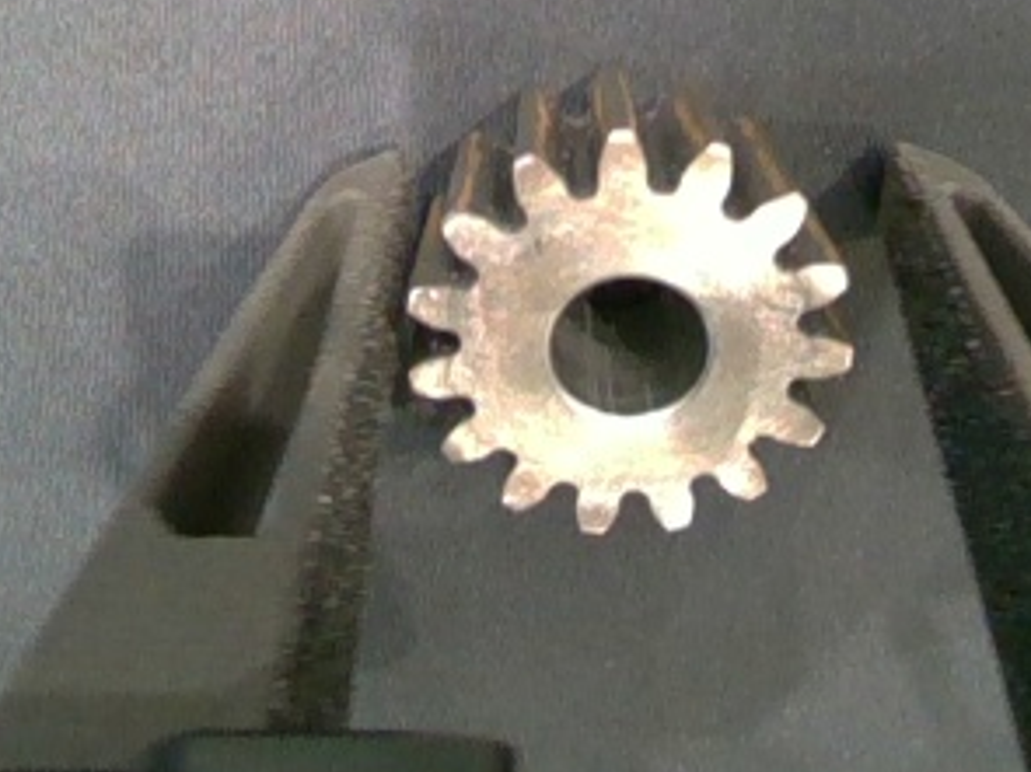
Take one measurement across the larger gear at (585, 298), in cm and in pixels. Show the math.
Real span ≈ 3.8 cm
Endpoints: (423, 239), (807, 380)
Span in pixels = √((807 − 423)² + (380 − 239)²) = 409 px
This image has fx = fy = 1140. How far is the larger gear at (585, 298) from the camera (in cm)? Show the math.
Distance = focal length × real span ÷ span in pixels = 1140 × 3.8 ÷ 409 = 10.6 cm
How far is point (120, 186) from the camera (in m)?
0.126
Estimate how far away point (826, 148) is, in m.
0.123
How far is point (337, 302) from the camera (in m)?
0.098
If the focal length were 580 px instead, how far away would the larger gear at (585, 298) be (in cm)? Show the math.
Distance = focal length × real span ÷ span in pixels = 580 × 3.8 ÷ 409 = 5.4 cm
